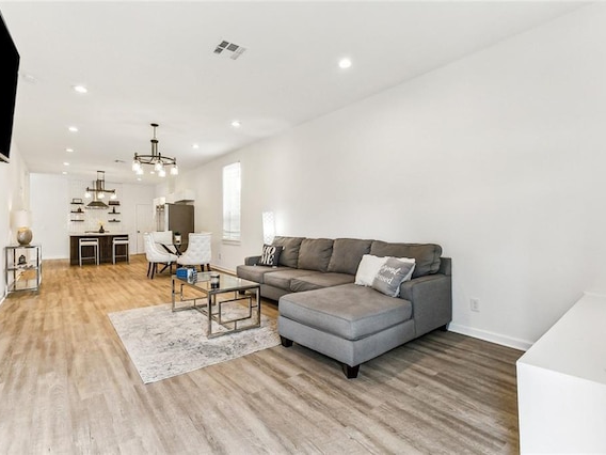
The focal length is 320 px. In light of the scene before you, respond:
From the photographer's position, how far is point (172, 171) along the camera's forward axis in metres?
5.14

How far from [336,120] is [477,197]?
2351 mm

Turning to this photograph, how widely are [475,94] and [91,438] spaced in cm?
417

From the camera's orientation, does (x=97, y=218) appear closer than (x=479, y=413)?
No

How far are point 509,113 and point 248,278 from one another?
372cm

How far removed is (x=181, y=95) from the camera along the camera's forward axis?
4.07m

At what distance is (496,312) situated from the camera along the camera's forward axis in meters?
3.14

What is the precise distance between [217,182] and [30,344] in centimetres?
561

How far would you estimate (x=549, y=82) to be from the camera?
2819mm

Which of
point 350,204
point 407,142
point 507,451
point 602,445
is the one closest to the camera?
point 602,445

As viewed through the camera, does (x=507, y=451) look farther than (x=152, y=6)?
No

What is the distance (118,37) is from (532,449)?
12.9ft

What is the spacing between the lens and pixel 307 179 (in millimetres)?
5271

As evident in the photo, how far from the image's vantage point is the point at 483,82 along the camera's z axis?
3216 mm

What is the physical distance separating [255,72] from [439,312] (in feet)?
10.6

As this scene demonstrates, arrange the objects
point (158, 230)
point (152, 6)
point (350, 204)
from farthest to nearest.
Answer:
point (158, 230)
point (350, 204)
point (152, 6)

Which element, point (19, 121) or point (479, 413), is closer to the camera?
point (479, 413)

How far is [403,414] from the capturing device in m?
1.98

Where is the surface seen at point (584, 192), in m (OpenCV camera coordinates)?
(2.28, -0.28, 2.64)

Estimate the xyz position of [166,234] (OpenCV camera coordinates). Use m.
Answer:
(-3.59, 0.18, 8.19)

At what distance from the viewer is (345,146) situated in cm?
464

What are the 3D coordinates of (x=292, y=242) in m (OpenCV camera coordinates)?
(-0.17, 0.25, 5.12)

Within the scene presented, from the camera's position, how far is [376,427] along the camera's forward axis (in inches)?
72.9
